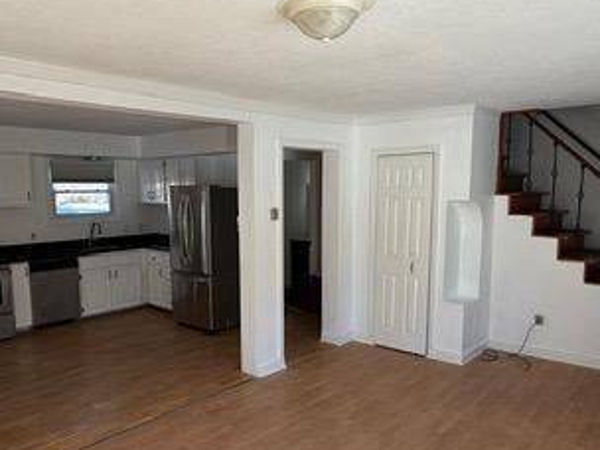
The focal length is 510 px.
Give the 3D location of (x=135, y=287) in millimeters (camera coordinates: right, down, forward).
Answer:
(-2299, 885, 6904)

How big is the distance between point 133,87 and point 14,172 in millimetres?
3591

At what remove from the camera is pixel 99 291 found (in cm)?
646

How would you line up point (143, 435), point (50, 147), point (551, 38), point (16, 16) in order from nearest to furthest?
1. point (16, 16)
2. point (551, 38)
3. point (143, 435)
4. point (50, 147)

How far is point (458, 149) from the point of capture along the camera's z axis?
15.7ft

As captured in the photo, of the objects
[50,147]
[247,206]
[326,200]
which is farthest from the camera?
[50,147]

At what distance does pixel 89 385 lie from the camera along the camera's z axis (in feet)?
13.8

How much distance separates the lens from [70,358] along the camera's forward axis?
192 inches

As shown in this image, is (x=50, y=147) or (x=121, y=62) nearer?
(x=121, y=62)

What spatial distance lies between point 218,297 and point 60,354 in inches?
69.6

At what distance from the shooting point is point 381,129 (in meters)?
5.25

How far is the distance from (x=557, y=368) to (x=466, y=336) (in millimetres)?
837

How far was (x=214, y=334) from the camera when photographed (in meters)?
5.80

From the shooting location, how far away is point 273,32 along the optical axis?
2.34 meters

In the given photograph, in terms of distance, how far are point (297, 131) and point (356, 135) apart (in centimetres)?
87

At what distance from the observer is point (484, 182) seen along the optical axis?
16.5 ft

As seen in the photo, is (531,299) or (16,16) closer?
(16,16)

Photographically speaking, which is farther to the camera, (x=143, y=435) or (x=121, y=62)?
(x=143, y=435)

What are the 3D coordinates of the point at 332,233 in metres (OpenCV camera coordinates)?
(0.31, 0.12, 5.35)

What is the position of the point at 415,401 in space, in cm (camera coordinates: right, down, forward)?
(89, 141, 402)

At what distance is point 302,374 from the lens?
4579 mm

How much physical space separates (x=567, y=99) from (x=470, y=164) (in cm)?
90

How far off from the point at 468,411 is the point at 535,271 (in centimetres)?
183
